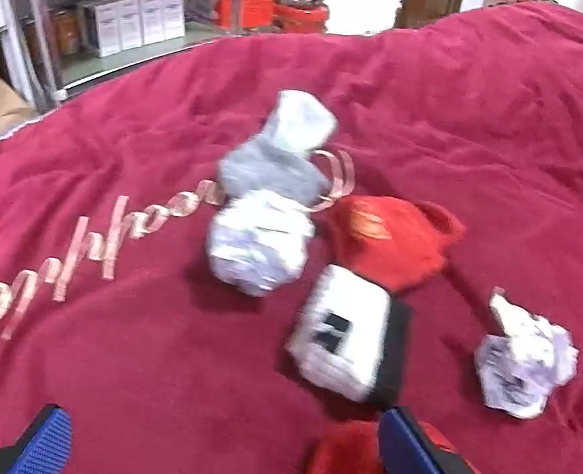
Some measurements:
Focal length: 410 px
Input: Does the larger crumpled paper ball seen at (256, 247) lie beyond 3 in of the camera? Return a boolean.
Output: true
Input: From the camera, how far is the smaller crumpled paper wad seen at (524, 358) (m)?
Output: 0.198 m.
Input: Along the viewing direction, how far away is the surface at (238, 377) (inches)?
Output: Looks like 8.1 in.
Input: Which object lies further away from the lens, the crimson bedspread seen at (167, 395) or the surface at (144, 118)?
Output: The farther one is the surface at (144, 118).
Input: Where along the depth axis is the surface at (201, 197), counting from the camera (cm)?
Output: The surface at (201, 197) sits about 29.2 cm away.
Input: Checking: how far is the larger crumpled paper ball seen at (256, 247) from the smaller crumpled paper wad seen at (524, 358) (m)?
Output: I'd say 0.166 m.
